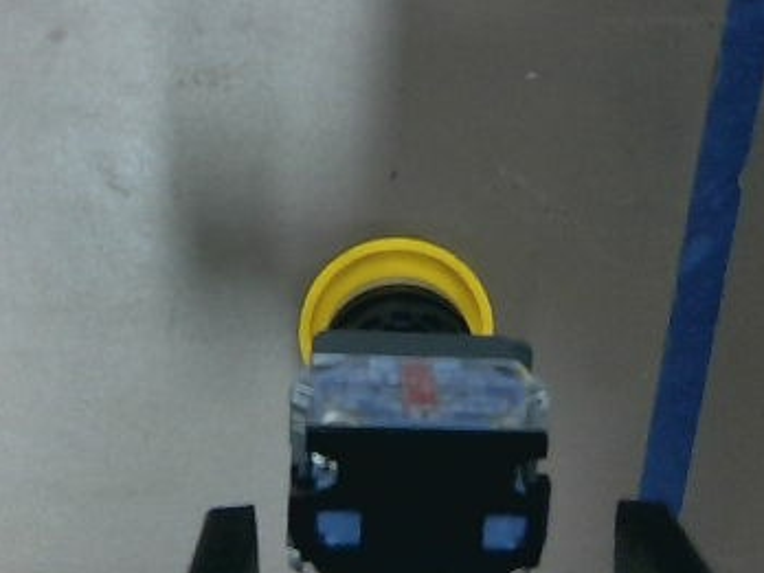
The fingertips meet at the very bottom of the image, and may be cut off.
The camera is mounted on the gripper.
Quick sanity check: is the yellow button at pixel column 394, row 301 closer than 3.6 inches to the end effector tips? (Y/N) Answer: Y.
